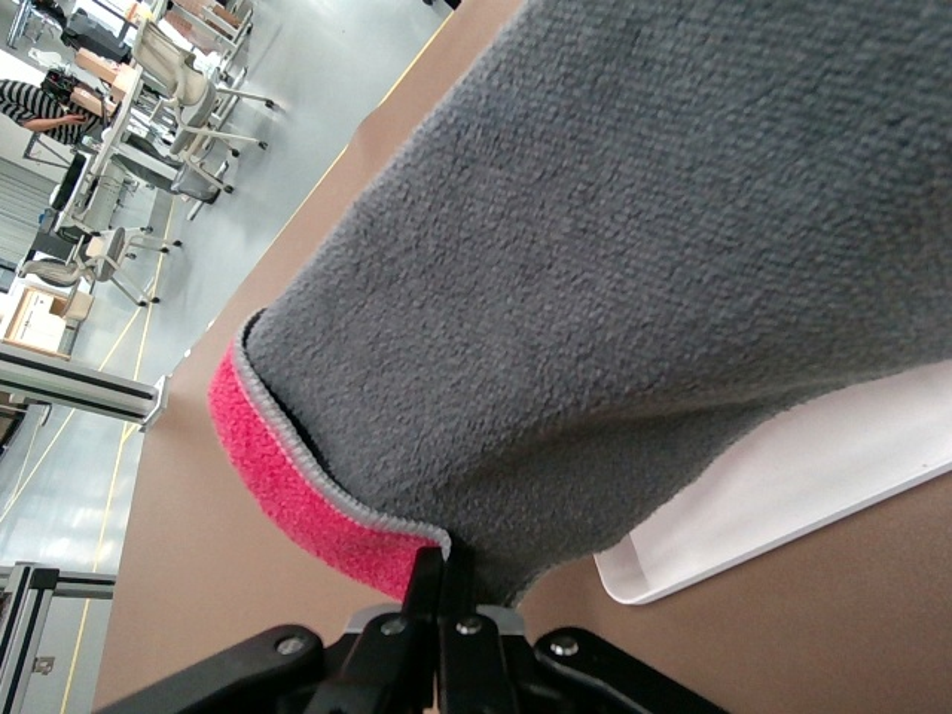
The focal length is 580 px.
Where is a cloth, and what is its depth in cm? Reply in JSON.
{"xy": [662, 229], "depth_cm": 10.2}
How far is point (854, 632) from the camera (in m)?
0.153
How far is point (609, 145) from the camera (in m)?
0.103
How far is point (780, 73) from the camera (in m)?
0.089
